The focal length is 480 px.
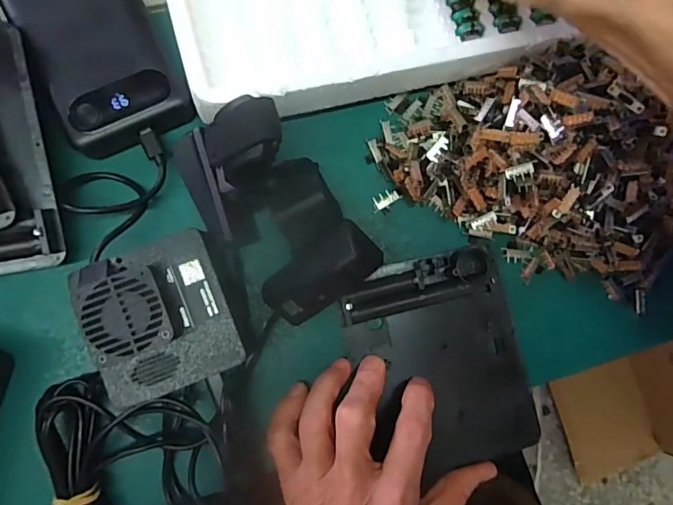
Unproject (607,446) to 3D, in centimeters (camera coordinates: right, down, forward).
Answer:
(62.2, 44.5, 108.4)

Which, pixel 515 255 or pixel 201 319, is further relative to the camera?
pixel 515 255

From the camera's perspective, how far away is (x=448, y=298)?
11.64 inches

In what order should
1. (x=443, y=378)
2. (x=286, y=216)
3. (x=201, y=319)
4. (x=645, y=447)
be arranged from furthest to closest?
(x=645, y=447) → (x=443, y=378) → (x=286, y=216) → (x=201, y=319)

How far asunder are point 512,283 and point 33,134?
297mm

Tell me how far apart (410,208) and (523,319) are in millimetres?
104

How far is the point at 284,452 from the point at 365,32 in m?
0.251

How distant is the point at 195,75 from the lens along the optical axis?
0.261m

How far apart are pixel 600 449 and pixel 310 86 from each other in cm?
115.3

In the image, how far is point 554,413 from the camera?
1073 millimetres

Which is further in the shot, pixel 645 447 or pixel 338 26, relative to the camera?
pixel 645 447

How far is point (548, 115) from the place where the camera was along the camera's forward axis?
0.283 m

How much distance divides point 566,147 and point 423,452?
0.194m

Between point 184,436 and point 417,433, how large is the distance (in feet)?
0.433

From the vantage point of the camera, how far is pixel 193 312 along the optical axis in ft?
0.814

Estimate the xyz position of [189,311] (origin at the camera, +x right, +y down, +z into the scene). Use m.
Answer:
(-0.075, 0.030, 0.248)

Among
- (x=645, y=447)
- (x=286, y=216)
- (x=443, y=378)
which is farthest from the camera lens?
(x=645, y=447)

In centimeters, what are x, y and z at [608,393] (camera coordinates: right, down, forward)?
(63.1, 32.6, 109.2)

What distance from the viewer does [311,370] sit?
11.64 inches

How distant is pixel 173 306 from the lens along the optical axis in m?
0.247

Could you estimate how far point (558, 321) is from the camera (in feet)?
1.029

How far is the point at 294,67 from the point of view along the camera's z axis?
0.273 metres
